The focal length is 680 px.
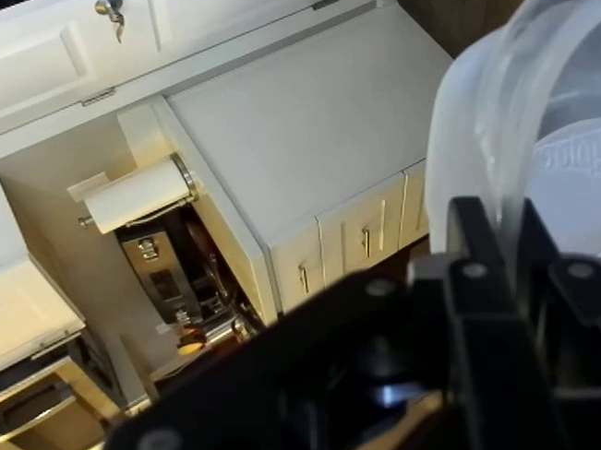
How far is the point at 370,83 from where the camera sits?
2.032 meters

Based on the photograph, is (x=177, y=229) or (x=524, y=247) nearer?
(x=524, y=247)

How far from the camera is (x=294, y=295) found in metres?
2.121

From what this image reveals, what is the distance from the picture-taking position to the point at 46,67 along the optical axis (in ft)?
5.662

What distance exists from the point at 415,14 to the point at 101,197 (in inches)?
44.35

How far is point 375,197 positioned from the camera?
189.8 centimetres

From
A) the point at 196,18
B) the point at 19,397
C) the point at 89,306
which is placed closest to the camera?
the point at 196,18

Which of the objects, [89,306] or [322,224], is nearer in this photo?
[322,224]

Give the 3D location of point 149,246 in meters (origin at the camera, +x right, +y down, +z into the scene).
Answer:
(-0.526, 0.073, 2.467)

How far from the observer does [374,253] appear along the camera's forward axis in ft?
7.187

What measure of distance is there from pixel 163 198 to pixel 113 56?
0.488 metres

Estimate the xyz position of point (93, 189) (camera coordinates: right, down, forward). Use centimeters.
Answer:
(-64.7, -11.6, 222.4)

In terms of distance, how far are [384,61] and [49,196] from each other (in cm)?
110.6

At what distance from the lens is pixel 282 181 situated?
1902 millimetres

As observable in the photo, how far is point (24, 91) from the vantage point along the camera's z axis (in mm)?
1772

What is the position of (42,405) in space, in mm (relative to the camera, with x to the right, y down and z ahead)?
(-848, 596, 2396)

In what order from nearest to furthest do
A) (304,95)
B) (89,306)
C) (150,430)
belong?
1. (150,430)
2. (304,95)
3. (89,306)

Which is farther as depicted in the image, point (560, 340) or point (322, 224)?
point (322, 224)

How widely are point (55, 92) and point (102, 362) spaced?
1292mm

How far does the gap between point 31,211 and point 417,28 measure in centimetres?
132.7

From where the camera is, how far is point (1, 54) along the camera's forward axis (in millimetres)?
1611

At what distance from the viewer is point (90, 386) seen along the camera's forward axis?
2.506 m

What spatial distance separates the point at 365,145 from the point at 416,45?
41.0 cm
